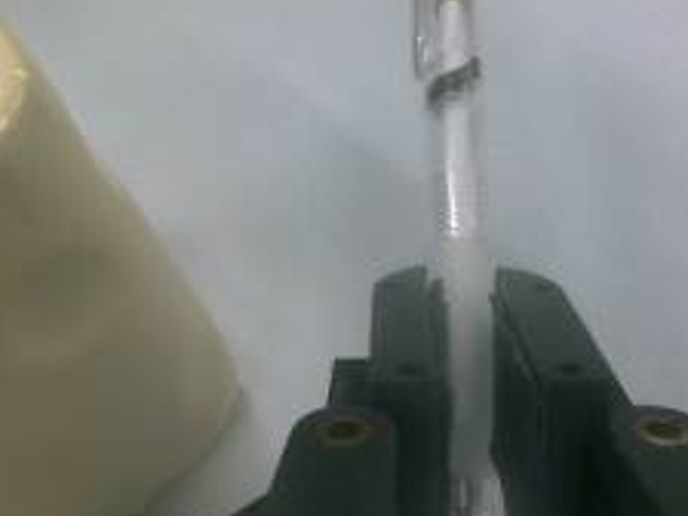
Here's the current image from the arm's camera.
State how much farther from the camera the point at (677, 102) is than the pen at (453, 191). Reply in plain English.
Roughly 10.4 centimeters farther from the camera.
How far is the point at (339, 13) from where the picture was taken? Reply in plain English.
The depth is 24.4 centimeters.
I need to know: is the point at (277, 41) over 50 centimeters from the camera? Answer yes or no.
no
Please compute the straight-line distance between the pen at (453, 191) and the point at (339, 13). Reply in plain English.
roughly 16.7 centimeters
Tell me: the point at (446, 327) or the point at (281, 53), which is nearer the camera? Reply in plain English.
The point at (446, 327), I think.
